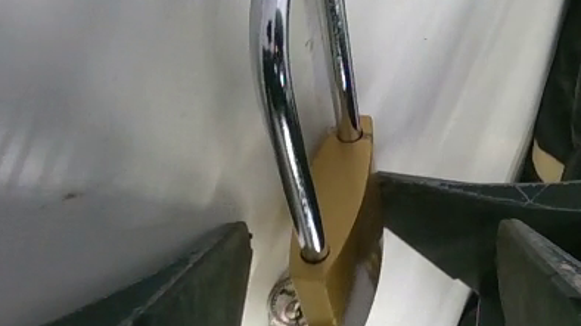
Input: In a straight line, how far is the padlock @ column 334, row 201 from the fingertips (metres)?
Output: 0.012 metres.
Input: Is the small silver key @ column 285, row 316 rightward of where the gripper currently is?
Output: No.
